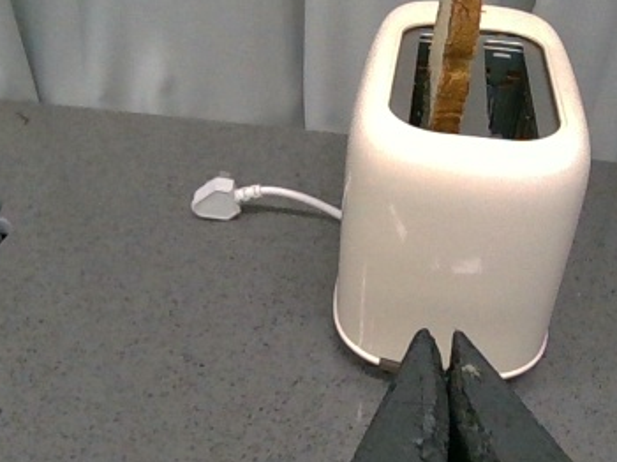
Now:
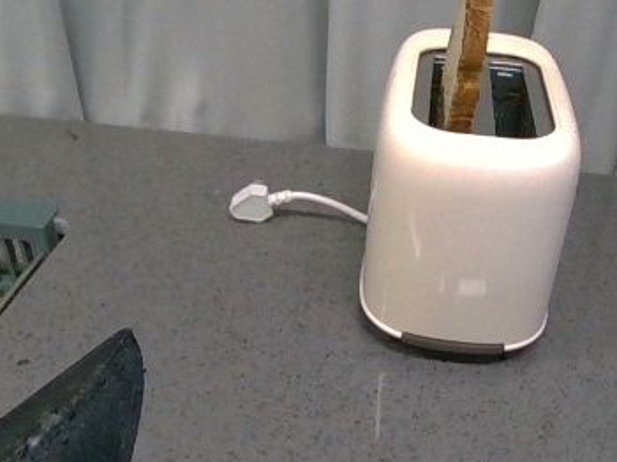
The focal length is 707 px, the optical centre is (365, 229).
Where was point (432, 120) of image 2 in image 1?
[416, 114]
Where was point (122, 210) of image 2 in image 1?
[73, 206]
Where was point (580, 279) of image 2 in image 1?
[585, 287]
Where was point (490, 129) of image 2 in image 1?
[483, 125]
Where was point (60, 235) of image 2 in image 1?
[3, 235]
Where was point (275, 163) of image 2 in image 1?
[247, 149]
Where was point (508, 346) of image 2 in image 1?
[502, 374]
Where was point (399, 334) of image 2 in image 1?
[377, 360]
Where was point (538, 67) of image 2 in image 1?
[540, 47]
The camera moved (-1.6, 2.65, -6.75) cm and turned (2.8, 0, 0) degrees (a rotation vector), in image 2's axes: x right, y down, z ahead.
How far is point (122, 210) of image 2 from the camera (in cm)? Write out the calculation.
Same point in image 1: (73, 206)
Lens distortion: small
Corrected for the turn = (73, 206) rotated by (-2.8, 0, 0) degrees = (73, 241)
Shift in x = 73 − 122 = -49 px
Pixels from centre = 73 − 365 = -292 px
Depth = (focal length × move right − pixels from centre × move ahead) ÷ shift = (707 × (-1.6) − (-292) × (-6.75)) ÷ (-49) = (-1131.2 − 1971) ÷ (-49) = -3102.2 ÷ (-49) = 63.3 cm
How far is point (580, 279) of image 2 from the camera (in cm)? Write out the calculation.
Same point in image 1: (585, 287)
Lens distortion: small
Corrected for the turn = (585, 287) rotated by (-2.8, 0, 0) degrees = (586, 322)
Shift in y = 322 − 279 = 43 px
Pixels from centre = 322 − 229 = 93 px
Depth = (focal length × move down − pixels from centre × move ahead) ÷ shift = (707 × 2.65 − 93 × (-6.75)) ÷ 43 = (1873.55 − (-627.75)) ÷ 43 = 2501.3 ÷ 43 = 58.2 cm
